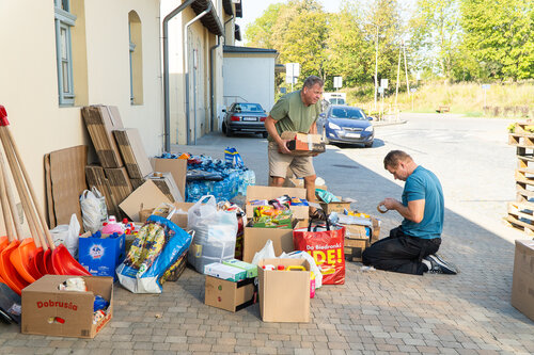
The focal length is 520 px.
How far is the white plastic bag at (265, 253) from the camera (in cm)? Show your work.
Endpoints: (272, 241), (252, 263)
Actual size: about 28.4 cm
Size in pixels = sqrt((272 - 252)^2 + (263 - 241)^2) = 30 px
Depth = focal length * actual size / size in pixels = 520 * 28.4 / 30 = 492.3 cm
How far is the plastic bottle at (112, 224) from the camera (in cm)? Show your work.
Endpoints: (101, 230), (124, 230)
Actual size: about 24.0 cm
Size in pixels = 124 - 101 = 23 px
Depth = focal length * actual size / size in pixels = 520 * 24.0 / 23 = 542.6 cm
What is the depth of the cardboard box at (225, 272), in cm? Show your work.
Endpoints: (204, 267), (246, 276)
Actual size: about 35.8 cm
Size in pixels = sqrt((246 - 204)^2 + (276 - 267)^2) = 43 px
Depth = focal length * actual size / size in pixels = 520 * 35.8 / 43 = 432.9 cm
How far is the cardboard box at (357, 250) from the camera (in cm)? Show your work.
Endpoints: (344, 244), (368, 244)
Actual size: about 27.9 cm
Size in pixels = 368 - 344 = 24 px
Depth = focal length * actual size / size in pixels = 520 * 27.9 / 24 = 604.5 cm
